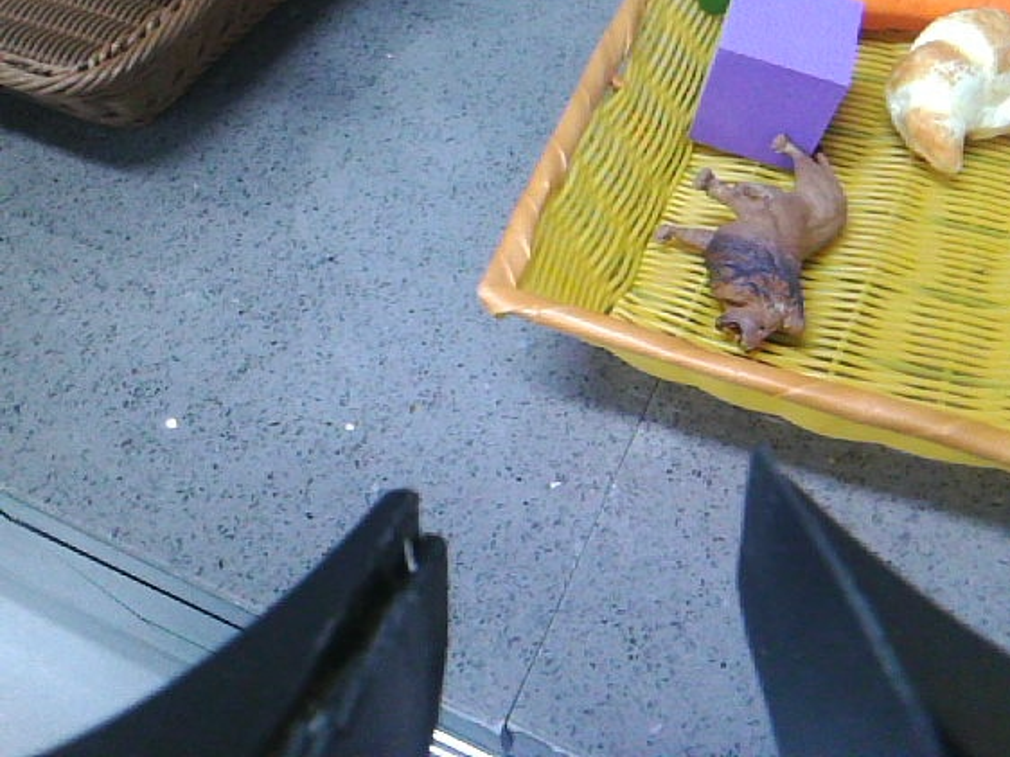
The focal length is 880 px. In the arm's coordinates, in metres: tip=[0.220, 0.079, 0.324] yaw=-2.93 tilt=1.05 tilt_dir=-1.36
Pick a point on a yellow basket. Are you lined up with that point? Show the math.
Yellow basket: at (976, 335)
Where the gripper would land if it went straight down: below the picture
Gap right in the picture: about 0.163 m
Gap up in the picture: about 0.179 m
Picture right, in the arm's axes = (cos(yaw), sin(yaw)) = (cos(-2.93), sin(-2.93)) = (-0.978, -0.210)
Picture up, in the arm's axes = (-sin(yaw), cos(yaw)) = (0.210, -0.978)
Move = gap right * picture right + gap up * picture up = 0.163 * (-0.978, -0.210) + 0.179 * (0.210, -0.978) = (-0.122, -0.209) m
Goal = tip + move = (0.220, 0.079) + (-0.122, -0.209) = (0.098, -0.130) m
Distance to move = sqrt((-0.122)^2 + (-0.209)^2) = 0.242 m
Lined up (within 0.02 m)? 0.242 >= 0.02, so no
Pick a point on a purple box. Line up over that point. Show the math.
Purple box: at (788, 42)
Where the gripper would land if it went straight down: below the picture
Gap right in the picture: about 0.091 m
Gap up in the picture: about 0.290 m
Picture right, in the arm's axes = (cos(yaw), sin(yaw)) = (cos(-2.93), sin(-2.93)) = (-0.978, -0.210)
Picture up, in the arm's axes = (-sin(yaw), cos(yaw)) = (0.210, -0.978)
Move = gap right * picture right + gap up * picture up = 0.091 * (-0.978, -0.210) + 0.290 * (0.210, -0.978) = (-0.028, -0.303) m
Goal = tip + move = (0.220, 0.079) + (-0.028, -0.303) = (0.192, -0.224) m
Distance to move = sqrt((-0.028)^2 + (-0.303)^2) = 0.304 m
Already lined up (within 0.02 m)? 0.304 >= 0.02, so no
